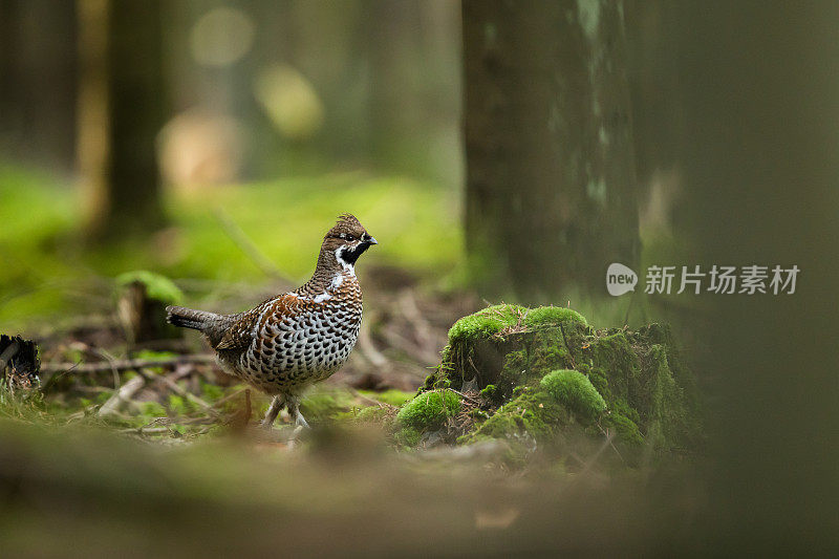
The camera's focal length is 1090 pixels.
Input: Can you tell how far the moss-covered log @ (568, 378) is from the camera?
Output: 137.7 cm.
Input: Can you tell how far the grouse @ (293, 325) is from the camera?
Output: 148.8 cm.
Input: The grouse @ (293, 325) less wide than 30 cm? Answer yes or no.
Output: Yes.
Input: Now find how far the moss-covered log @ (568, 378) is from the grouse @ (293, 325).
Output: 38.5 cm.
